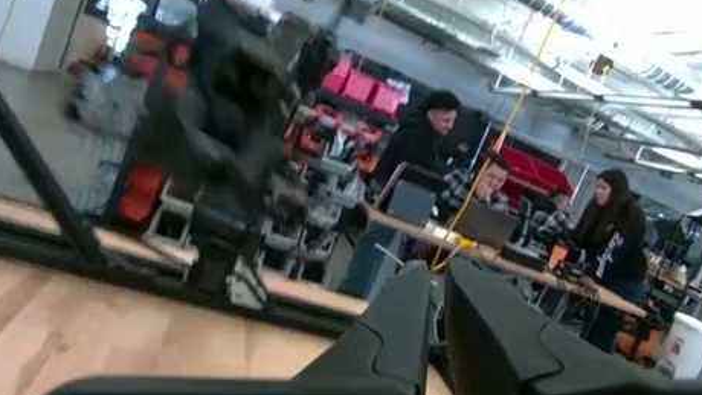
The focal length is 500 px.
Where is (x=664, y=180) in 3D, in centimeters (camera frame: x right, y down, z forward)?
(316.3, -16.9, 469.5)

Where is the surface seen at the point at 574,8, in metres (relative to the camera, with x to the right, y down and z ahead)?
(1.976, -1.673, 4.154)

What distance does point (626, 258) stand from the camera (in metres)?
2.888

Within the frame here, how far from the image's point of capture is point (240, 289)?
69.1 cm

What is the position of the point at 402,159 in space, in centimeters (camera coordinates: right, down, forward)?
(25.3, -18.6, 237.6)

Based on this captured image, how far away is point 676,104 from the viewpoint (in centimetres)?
441.8

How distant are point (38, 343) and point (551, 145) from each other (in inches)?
197.12

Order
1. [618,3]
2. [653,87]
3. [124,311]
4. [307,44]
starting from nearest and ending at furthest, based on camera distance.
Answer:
[124,311] → [307,44] → [618,3] → [653,87]

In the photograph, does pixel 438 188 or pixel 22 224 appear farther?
pixel 438 188

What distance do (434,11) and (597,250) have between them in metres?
2.729

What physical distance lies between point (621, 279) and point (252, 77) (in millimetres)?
3114

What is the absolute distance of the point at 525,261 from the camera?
255.8 cm

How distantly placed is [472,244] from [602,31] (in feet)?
9.988

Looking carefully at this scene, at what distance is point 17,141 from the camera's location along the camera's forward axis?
0.564 m

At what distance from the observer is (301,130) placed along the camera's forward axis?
220.1 cm

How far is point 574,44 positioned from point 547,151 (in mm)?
1061

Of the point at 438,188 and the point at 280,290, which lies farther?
the point at 438,188

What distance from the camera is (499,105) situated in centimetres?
483.3

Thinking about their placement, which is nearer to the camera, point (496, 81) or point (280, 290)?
point (280, 290)

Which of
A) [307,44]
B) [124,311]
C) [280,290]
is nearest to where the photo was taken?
[124,311]

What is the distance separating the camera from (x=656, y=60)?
14.239ft

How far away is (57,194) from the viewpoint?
58.8 cm

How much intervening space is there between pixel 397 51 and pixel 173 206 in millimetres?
3105
